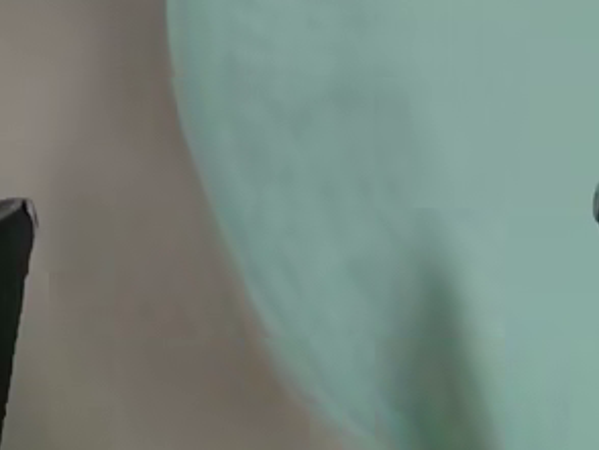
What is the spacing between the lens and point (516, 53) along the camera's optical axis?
0.532 ft

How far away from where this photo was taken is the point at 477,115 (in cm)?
15.2

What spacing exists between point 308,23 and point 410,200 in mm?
39

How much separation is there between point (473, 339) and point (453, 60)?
0.057 meters

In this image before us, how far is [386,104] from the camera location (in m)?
0.147

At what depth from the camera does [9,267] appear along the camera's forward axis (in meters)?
0.091

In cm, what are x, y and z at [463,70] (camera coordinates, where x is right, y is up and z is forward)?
(3.1, 3.0, 15.6)

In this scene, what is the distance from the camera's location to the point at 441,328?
0.421ft

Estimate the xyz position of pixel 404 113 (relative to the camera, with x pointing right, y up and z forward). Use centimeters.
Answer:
(1.9, 2.1, 14.8)

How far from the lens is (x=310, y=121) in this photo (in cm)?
14.2

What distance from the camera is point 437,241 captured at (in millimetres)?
136

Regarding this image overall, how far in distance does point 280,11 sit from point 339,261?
0.049 m

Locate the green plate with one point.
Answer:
[510, 157]

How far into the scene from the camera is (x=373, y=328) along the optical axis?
0.126 meters

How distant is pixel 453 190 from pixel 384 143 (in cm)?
1.4
